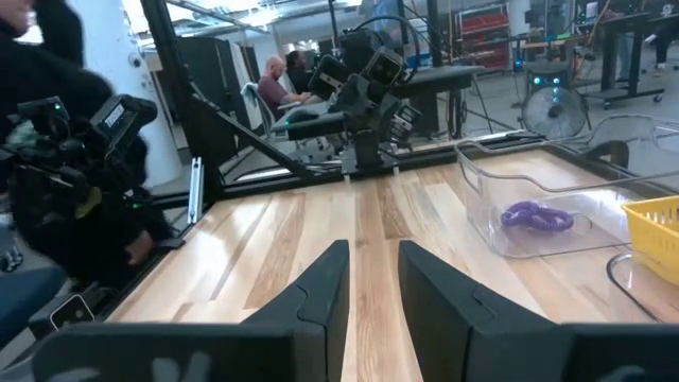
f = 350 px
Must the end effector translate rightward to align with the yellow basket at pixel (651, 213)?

Yes.

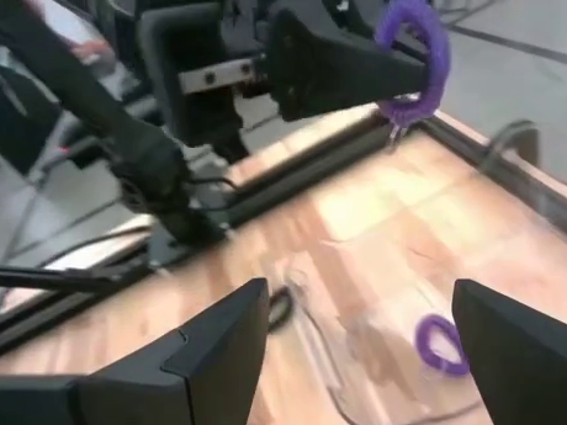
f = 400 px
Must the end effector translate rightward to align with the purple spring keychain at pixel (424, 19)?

Yes.

